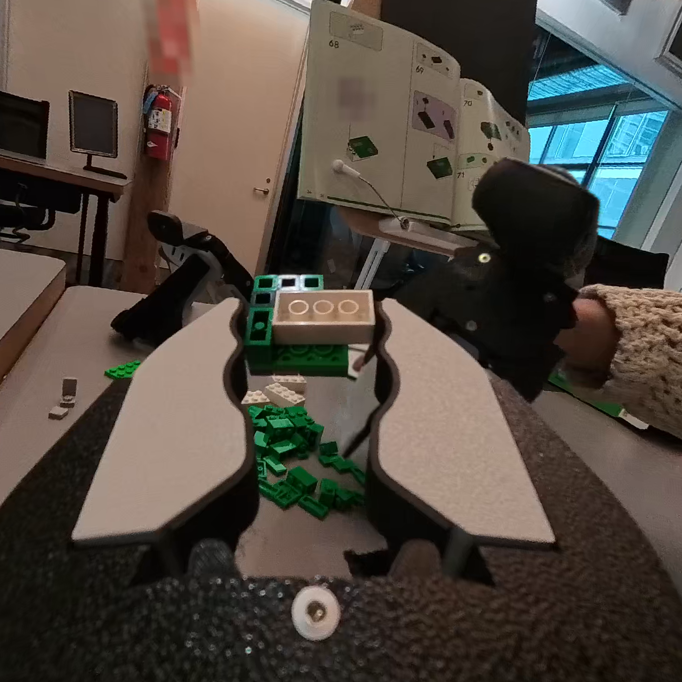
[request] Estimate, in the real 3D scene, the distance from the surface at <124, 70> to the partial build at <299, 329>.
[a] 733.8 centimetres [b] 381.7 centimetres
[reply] [b] 381.7 centimetres
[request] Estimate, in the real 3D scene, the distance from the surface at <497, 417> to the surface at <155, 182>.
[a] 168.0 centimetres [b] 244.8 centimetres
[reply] [b] 244.8 centimetres
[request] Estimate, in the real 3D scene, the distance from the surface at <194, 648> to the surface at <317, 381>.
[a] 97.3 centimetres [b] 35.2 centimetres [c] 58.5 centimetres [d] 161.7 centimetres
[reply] [b] 35.2 centimetres
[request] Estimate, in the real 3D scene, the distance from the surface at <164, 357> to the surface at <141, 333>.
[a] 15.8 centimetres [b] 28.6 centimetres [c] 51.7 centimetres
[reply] [b] 28.6 centimetres
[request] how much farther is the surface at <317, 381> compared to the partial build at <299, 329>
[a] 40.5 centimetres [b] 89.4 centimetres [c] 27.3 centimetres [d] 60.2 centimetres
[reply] [c] 27.3 centimetres
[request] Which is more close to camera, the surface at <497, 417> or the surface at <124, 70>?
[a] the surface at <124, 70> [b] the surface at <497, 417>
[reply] [b] the surface at <497, 417>
